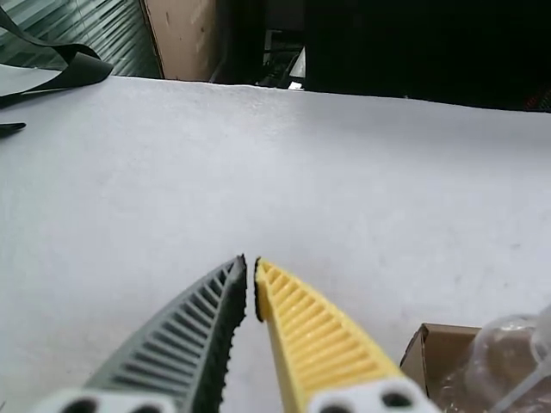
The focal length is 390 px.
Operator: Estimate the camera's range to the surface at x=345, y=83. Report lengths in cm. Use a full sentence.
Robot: The surface at x=345, y=83 is at a depth of 51.2 centimeters.
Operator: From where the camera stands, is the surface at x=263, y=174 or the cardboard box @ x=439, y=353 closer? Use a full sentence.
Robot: Comparing the surface at x=263, y=174 and the cardboard box @ x=439, y=353, the smaller distance from the camera belongs to the cardboard box @ x=439, y=353.
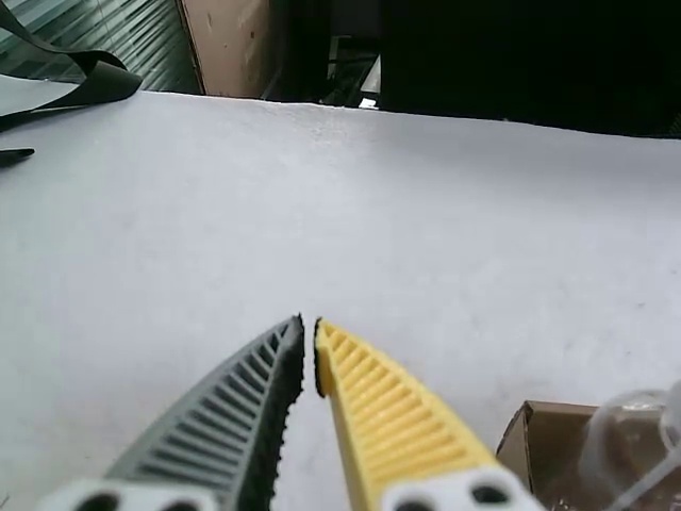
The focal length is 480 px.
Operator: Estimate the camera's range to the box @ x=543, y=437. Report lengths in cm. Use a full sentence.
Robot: The box @ x=543, y=437 is at a depth of 18.2 centimeters.
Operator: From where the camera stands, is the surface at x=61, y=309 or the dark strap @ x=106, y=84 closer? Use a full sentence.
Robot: Comparing the surface at x=61, y=309 and the dark strap @ x=106, y=84, the smaller distance from the camera belongs to the surface at x=61, y=309.
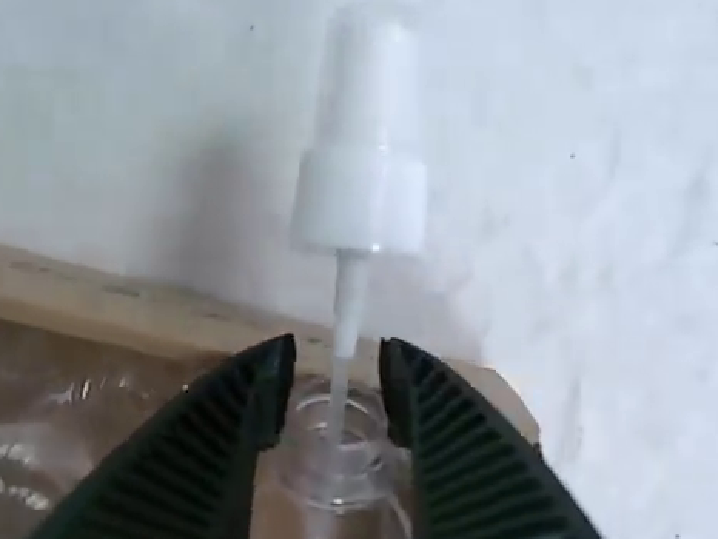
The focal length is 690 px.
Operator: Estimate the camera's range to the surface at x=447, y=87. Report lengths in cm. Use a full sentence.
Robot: The surface at x=447, y=87 is at a depth of 17.8 centimeters.
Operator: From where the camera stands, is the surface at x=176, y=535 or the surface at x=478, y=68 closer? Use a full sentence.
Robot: Comparing the surface at x=176, y=535 and the surface at x=478, y=68, the smaller distance from the camera belongs to the surface at x=176, y=535.
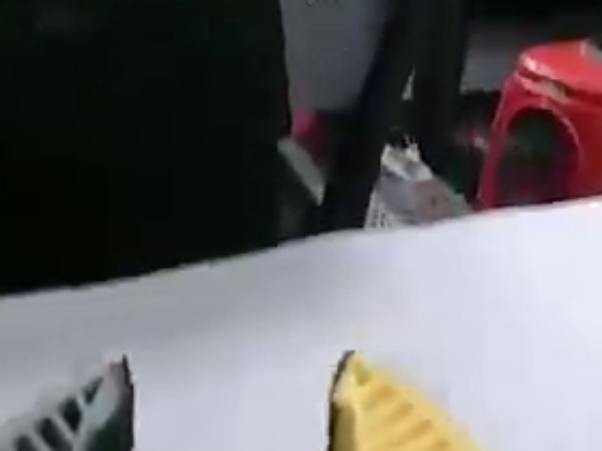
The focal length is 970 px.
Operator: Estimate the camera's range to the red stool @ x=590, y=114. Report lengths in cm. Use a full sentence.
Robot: The red stool @ x=590, y=114 is at a depth of 147.5 centimeters.
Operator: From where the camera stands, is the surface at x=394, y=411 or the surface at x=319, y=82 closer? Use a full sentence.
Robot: Comparing the surface at x=394, y=411 and the surface at x=319, y=82, the smaller distance from the camera belongs to the surface at x=394, y=411.
